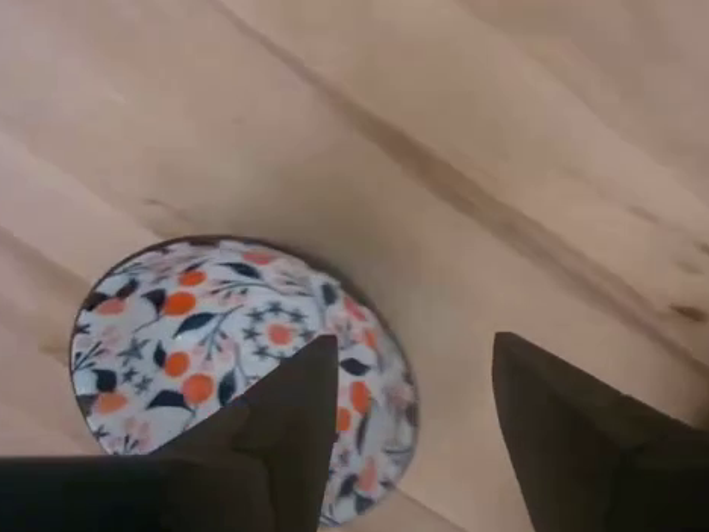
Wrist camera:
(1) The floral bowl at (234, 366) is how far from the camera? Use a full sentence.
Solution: The camera sees the floral bowl at (234, 366) at a depth of 7.8in.
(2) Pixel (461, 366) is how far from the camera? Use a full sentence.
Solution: The camera sees pixel (461, 366) at a depth of 8.5in.
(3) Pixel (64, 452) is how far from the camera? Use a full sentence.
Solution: The camera sees pixel (64, 452) at a depth of 10.9in.
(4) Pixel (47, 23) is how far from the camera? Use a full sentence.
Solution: The camera sees pixel (47, 23) at a depth of 7.3in.
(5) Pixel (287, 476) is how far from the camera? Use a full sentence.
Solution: The camera sees pixel (287, 476) at a depth of 2.5in.
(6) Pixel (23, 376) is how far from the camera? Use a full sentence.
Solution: The camera sees pixel (23, 376) at a depth of 10.2in.
